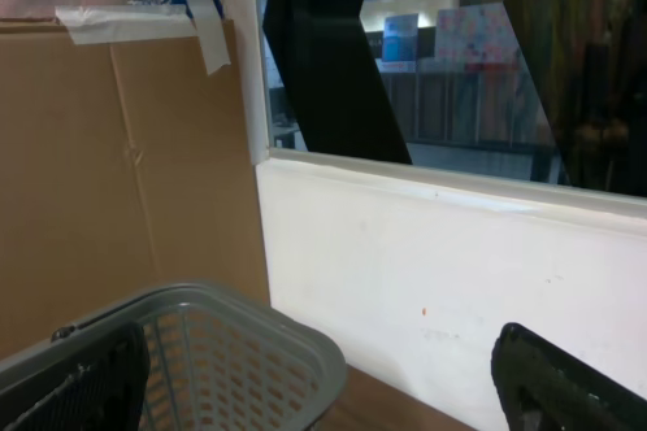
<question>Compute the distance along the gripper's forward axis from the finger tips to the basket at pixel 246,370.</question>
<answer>Something like 28.0 centimeters.</answer>
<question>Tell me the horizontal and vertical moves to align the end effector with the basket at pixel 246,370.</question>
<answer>Slide 8.2 centimeters left and 32.3 centimeters down.</answer>
